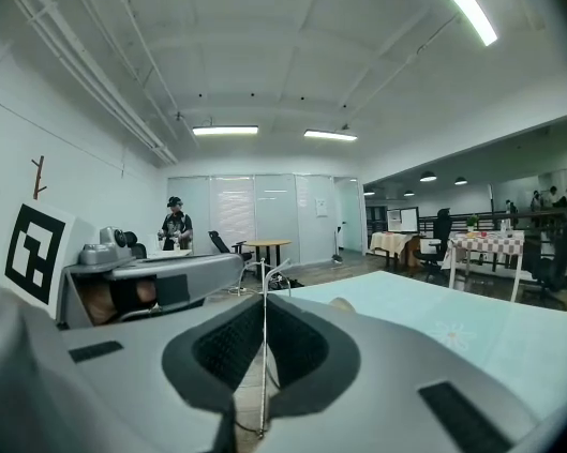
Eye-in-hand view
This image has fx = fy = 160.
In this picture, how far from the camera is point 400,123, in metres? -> roughly 2.892 m
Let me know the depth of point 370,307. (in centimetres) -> roughly 56.2 cm
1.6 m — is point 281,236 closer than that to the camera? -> no
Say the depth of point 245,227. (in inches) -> roughly 142.2 in
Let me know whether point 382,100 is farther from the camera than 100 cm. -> yes
